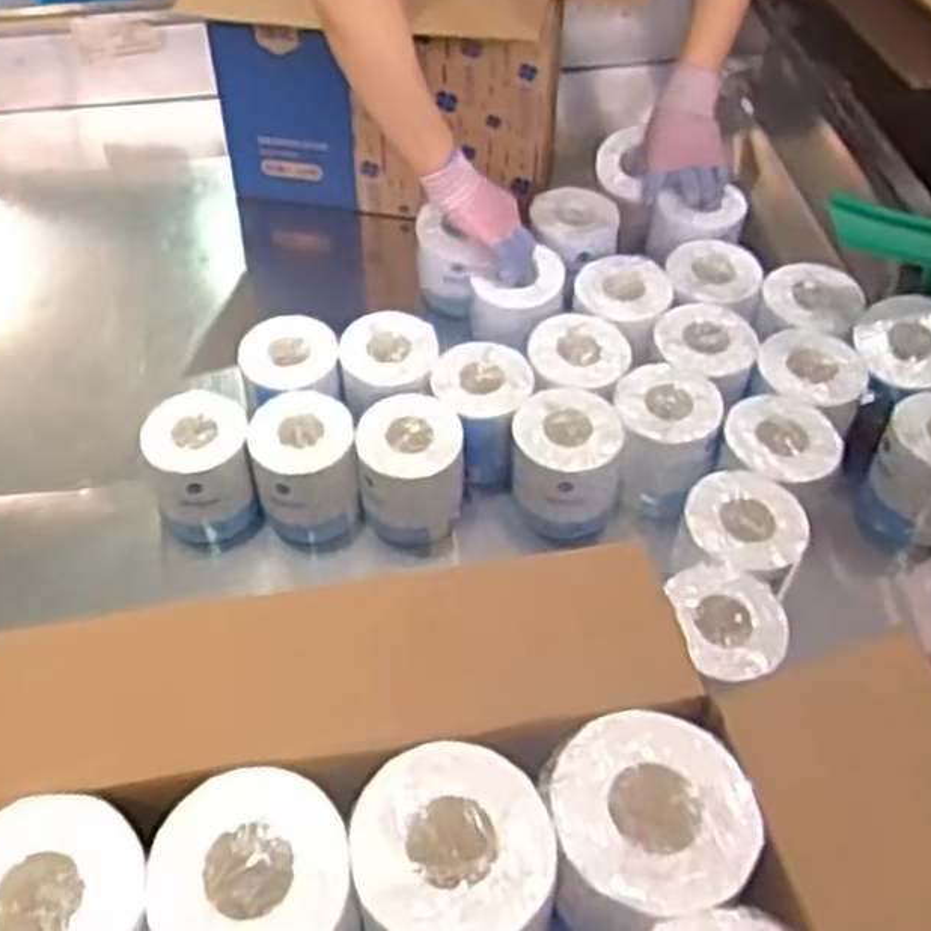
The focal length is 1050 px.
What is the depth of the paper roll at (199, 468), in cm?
105.1
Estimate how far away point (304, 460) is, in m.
0.994
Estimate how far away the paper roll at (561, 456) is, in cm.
102.5
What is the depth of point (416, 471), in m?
0.979
